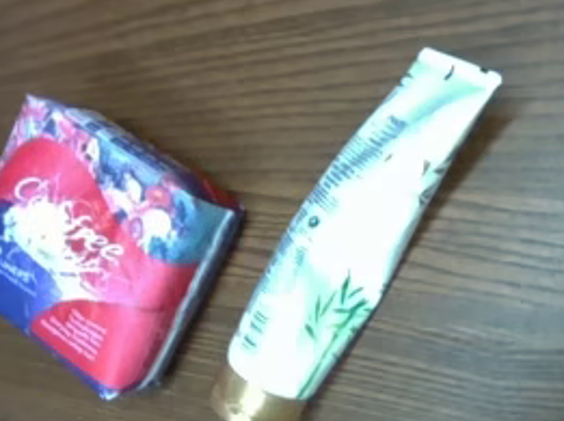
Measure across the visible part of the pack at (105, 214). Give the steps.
Physical size: about 11.8 cm
Edges: (39, 340), (142, 145)
Apparent size = sqrt((142 - 39)^2 + (340 - 145)^2) = 221 px
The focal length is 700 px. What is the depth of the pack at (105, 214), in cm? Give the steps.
Distance from the camera = focal length * physical size / apparent size = 700 * 11.8 / 221 = 37.4 cm
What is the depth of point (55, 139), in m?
0.371
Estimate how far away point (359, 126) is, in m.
0.378
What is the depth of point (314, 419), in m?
0.386
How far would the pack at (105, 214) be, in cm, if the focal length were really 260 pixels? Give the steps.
Distance from the camera = focal length * physical size / apparent size = 260 * 11.8 / 221 = 13.9 cm
